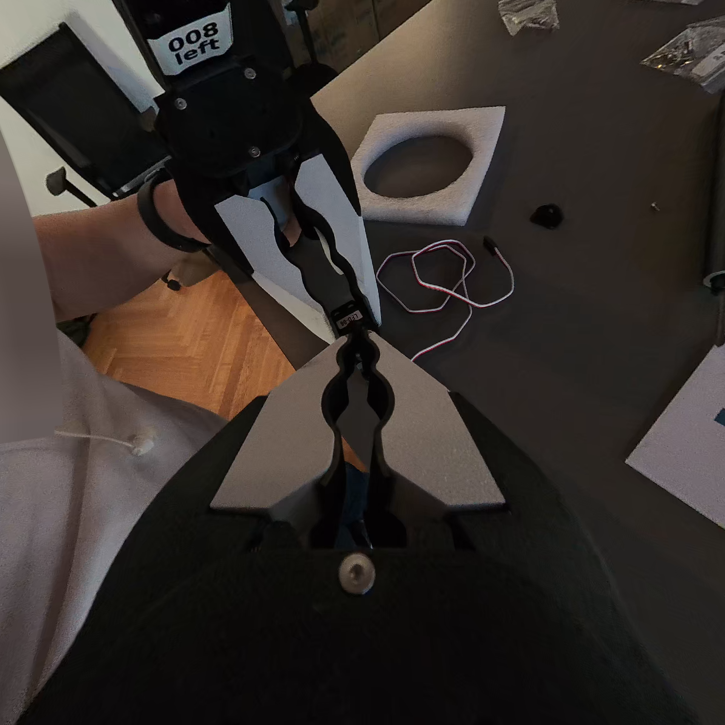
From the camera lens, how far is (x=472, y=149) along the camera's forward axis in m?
0.249

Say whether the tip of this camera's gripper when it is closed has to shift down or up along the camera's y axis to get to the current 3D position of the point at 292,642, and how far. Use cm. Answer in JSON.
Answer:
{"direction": "down", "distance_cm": 5.3}

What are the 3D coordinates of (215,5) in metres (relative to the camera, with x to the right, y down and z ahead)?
(-0.062, -0.149, 0.127)

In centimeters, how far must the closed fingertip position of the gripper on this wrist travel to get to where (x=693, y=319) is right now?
18.0

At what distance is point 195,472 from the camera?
0.234ft

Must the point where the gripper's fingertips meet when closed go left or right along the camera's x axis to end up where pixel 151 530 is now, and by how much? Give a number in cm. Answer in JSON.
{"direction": "left", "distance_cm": 4.0}

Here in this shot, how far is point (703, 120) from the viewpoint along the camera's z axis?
20.6 cm

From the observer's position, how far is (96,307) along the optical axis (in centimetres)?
28.4

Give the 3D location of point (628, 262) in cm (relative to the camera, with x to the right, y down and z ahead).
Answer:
(16.2, -6.1, 18.5)

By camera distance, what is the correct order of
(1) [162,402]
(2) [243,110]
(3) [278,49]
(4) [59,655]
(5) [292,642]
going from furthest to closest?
(3) [278,49] > (1) [162,402] > (2) [243,110] > (4) [59,655] > (5) [292,642]

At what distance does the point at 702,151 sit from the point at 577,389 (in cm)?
18.7

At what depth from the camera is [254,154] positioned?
163 mm

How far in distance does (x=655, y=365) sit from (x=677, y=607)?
108 millimetres

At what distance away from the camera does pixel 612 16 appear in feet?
0.886

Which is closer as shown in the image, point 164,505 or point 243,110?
point 164,505

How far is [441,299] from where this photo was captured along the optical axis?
21.2cm

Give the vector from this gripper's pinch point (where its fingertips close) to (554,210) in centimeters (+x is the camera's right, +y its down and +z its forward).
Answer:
(13.1, -8.9, 5.2)

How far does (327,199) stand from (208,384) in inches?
64.77

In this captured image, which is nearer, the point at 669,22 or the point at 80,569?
the point at 80,569

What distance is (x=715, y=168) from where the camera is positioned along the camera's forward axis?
18.7 cm

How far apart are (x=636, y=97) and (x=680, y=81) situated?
0.029m

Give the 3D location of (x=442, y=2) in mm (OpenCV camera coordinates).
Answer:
(95, -429, 363)

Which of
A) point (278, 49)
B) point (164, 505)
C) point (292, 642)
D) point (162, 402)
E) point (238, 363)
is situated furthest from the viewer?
point (278, 49)

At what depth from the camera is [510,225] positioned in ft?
0.717

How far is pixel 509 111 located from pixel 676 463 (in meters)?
0.289

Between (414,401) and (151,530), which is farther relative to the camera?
(414,401)

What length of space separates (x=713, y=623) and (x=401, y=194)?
11.94 inches
